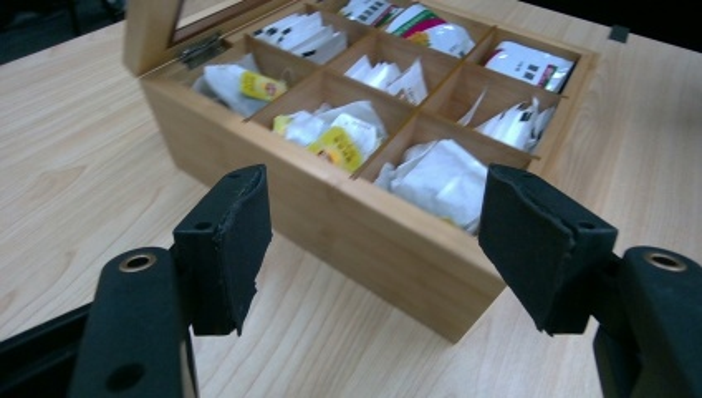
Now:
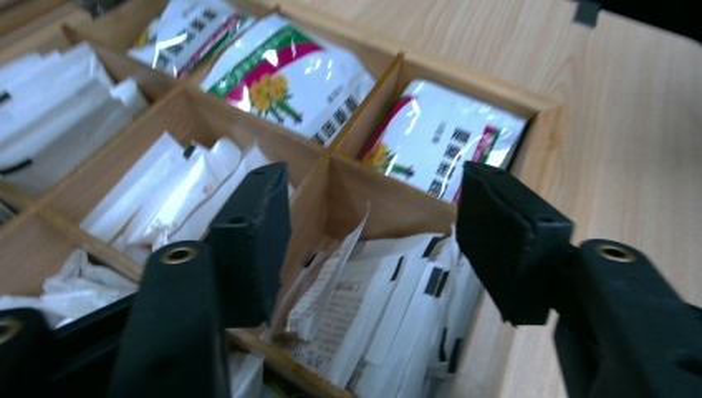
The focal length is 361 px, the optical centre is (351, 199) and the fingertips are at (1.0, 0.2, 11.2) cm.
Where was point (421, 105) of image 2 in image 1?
[507, 53]
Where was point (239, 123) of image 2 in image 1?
[407, 50]
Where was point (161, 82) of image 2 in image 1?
[360, 31]
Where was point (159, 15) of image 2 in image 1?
[346, 5]
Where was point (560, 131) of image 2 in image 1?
[594, 64]
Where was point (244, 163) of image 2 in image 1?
[409, 73]
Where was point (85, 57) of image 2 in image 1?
[319, 18]
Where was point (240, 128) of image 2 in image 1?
[407, 54]
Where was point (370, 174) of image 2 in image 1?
[487, 73]
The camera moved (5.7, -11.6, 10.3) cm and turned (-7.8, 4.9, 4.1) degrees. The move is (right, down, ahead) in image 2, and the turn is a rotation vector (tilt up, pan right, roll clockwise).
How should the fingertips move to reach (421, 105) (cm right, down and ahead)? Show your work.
Match in image 1: (507, 53)
Lens distortion: small
Corrected for the turn = (507, 53) rotated by (7.8, -4.9, -4.1) degrees = (468, -12)
Parallax in y = -12 - 105 = -117 px
Pixels from centre = -12 - 199 = -211 px
Depth = (focal length * move down - pixels from centre * move ahead) / parallax = (361 * (-11.6) - (-211) * 10.3) / (-117) = (-4187.6 - (-2173.3)) / (-117) = -2014.3 / (-117) = 17.2 cm
Right of the camera = (x - centre x) * depth / focal length = (421 - 351) * 17.2 / 361 = 3.3 cm
Down from the camera = (y - centre y) * depth / focal length = (105 - 199) * 17.2 / 361 = -4.5 cm
From the fingertips = (right, down, depth) - fingertips = (3.3, -4.5, 17.2) - (1.0, 0.2, 11.2) = (2.3, -4.7, 6.0) cm
If I closed now, would that point be between the fingertips? no
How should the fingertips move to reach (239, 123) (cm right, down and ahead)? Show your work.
Match in image 1: (407, 50)
Lens distortion: small
Corrected for the turn = (407, 50) rotated by (7.8, -4.9, -4.1) degrees = (365, -13)
Parallax in y = -13 - 123 = -136 px
Pixels from centre = -13 - 199 = -212 px
Depth = (focal length * move down - pixels from centre * move ahead) / parallax = (361 * (-11.6) - (-212) * 10.3) / (-136) = (-4187.6 - (-2183.6)) / (-136) = -2004 / (-136) = 14.7 cm
Right of the camera = (x - centre x) * depth / focal length = (239 - 351) * 14.7 / 361 = -4.6 cm
Down from the camera = (y - centre y) * depth / focal length = (123 - 199) * 14.7 / 361 = -3.1 cm
From the fingertips = (right, down, depth) - fingertips = (-4.6, -3.1, 14.7) - (1.0, 0.2, 11.2) = (-5.6, -3.3, 3.5) cm
If I closed now, would that point be between the fingertips? no
